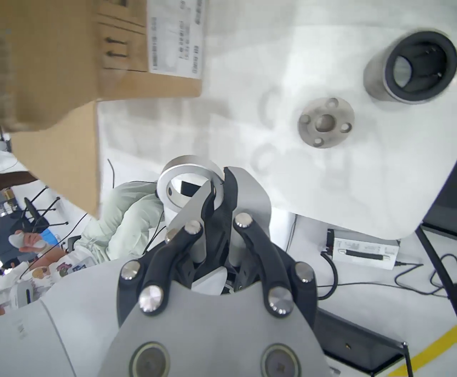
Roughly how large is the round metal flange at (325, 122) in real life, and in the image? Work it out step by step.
Real span ~ 5.8 cm
Endpoints: (297, 124), (354, 121)
Span in pixels = sqrt((354 - 297)**2 + (124 - 121)**2) = 57 px
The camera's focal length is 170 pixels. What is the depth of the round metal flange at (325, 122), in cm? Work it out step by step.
Distance from the camera = focal length * real span / span in pixels = 170 * 5.8 / 57 = 17.3 cm
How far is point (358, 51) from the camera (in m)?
0.160
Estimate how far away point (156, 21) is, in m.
0.159
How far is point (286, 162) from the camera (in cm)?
24.5
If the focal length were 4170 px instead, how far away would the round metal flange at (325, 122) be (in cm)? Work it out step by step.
Distance from the camera = focal length * real span / span in pixels = 4170 * 5.8 / 57 = 424.3 cm
